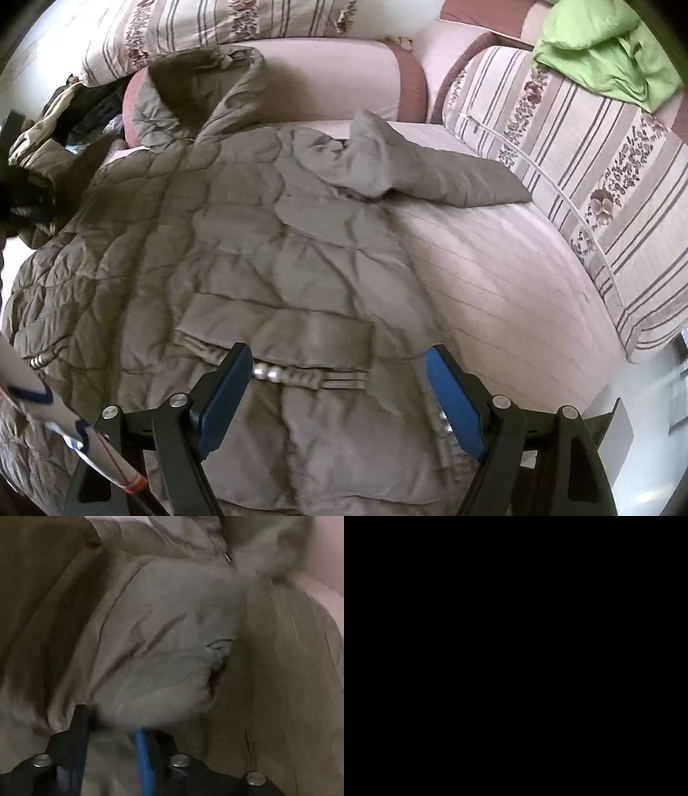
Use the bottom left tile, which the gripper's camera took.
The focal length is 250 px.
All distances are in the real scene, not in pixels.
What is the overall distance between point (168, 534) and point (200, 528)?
4.2cm

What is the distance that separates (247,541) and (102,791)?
0.356 m

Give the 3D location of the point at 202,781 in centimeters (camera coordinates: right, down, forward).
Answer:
(1.2, 4.0, 7.4)

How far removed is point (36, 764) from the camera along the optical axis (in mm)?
69

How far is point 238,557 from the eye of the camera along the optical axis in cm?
32.1

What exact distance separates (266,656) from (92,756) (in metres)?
0.184

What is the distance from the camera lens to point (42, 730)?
13.2 cm

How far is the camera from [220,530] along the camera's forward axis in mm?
300

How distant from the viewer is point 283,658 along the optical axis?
246 mm

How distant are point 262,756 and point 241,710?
1.87 inches

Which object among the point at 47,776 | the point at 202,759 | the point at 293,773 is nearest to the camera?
the point at 47,776

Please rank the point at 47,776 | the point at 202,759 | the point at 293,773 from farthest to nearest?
the point at 293,773 > the point at 202,759 > the point at 47,776

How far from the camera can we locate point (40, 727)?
0.131 m

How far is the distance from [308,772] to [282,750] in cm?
4.7

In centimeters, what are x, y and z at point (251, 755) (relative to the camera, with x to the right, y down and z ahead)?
(7.4, 8.6, 20.2)

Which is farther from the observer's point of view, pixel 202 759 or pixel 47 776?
pixel 202 759

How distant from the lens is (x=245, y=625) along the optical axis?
0.243 meters

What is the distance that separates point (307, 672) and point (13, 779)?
0.926 feet

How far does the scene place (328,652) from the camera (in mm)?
296

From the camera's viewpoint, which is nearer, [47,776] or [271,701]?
[47,776]

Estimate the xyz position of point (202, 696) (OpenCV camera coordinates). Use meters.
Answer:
(0.013, 0.017, 0.102)

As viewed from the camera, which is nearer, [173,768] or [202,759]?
[173,768]

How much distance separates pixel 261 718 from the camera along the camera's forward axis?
0.222 metres
